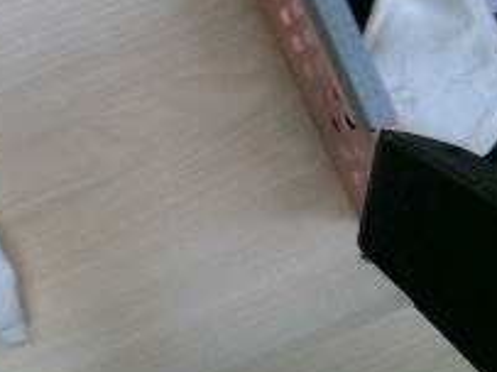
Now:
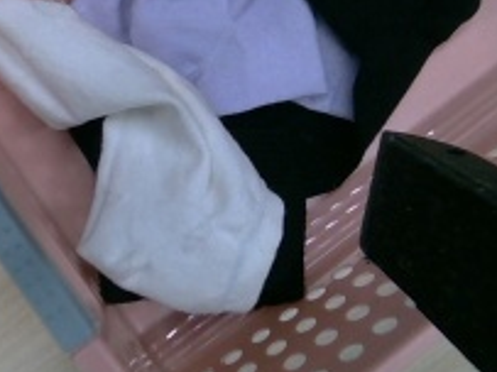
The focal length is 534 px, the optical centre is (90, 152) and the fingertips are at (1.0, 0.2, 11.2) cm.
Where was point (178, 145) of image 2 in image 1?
[447, 13]
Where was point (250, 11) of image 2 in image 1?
out of view
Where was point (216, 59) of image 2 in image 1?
out of view
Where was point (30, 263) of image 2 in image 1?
[360, 52]
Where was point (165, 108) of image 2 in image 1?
out of view
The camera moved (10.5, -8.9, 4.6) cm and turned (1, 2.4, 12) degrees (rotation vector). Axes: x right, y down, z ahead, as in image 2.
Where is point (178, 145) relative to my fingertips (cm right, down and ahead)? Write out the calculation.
In image 1: (447, 13)
Lens distortion: small
Without the rotation = (447, 13) rotated by (-1, -2.4, -12) degrees = (380, -40)
Parallax in x = 380 - 178 = 202 px
Pixels from centre = 380 - 90 = 290 px
Depth = (focal length * move right - pixels from centre * move ahead) / parallax = (534 * 10.5 - 290 * 4.6) / 202 = (5607 - 1334) / 202 = 4273 / 202 = 21.2 cm
Right of the camera = (x - centre x) * depth / focal length = (178 - 90) * 21.2 / 534 = 3.5 cm
Down from the camera = (y - centre y) * depth / focal length = (145 - 152) * 21.2 / 534 = -0.3 cm
From the fingertips = (right, down, depth) - fingertips = (3.5, -0.3, 21.2) - (1.0, 0.2, 11.2) = (2.5, -0.5, 10.0) cm
Between the fingers? no
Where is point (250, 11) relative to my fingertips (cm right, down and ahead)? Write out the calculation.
In image 1: out of view, so can't triangulate
Estimated depth ~ 24.5 cm
Right of the camera = (x - centre x) * depth / focal length = (250 - 90) * 24.5 / 534 = 7.3 cm
Down from the camera = (y - centre y) * depth / focal length = (11 - 152) * 24.5 / 534 = -6.5 cm
From the fingertips = (right, down, depth) - fingertips = (7.3, -6.5, 24.5) - (1.0, 0.2, 11.2) = (6.3, -6.7, 13.3) cm
Between the fingers? no
